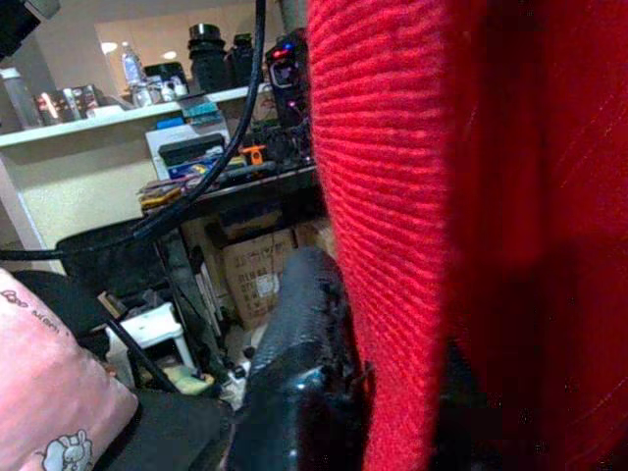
Of the point at x=125, y=416 and the point at x=16, y=362, the one farther from the camera is the point at x=125, y=416.
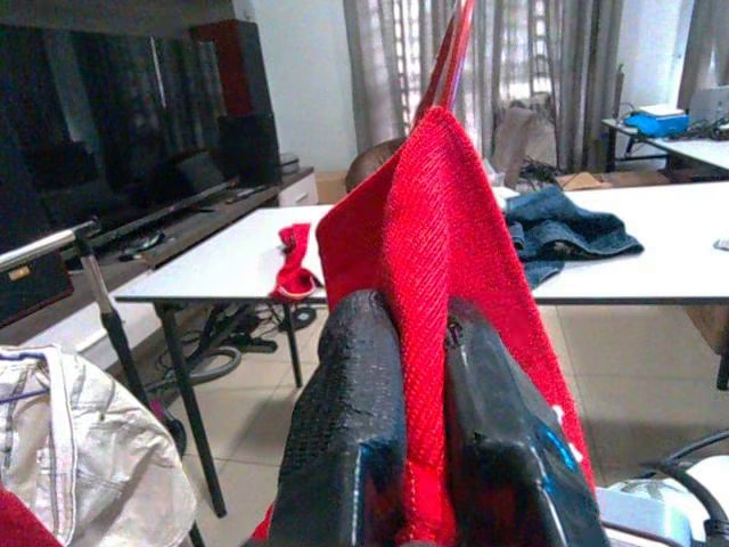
Of the point at x=30, y=530 and the red cloth seen at x=426, y=286, the one farther from the camera is the point at x=30, y=530.
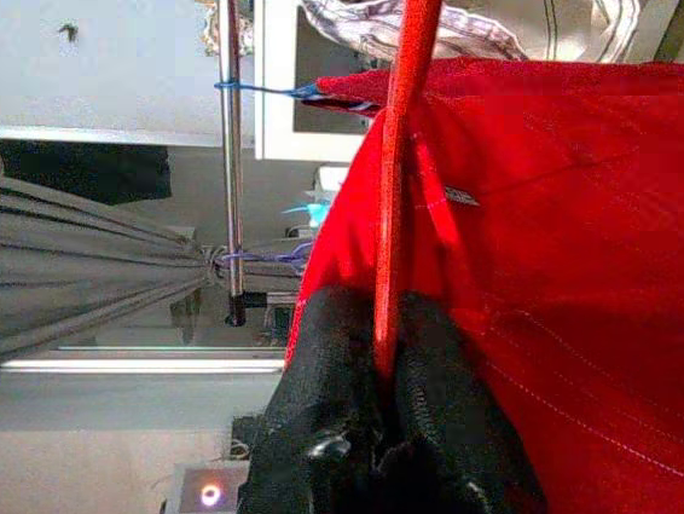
Of the point at x=352, y=311 and the point at x=267, y=23, the one farther from the camera is the point at x=267, y=23.
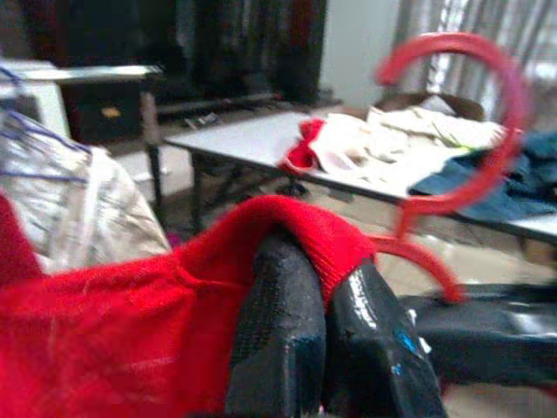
Of the red cloth seen at x=130, y=322 and the point at x=546, y=144, the one farther from the camera is the point at x=546, y=144.
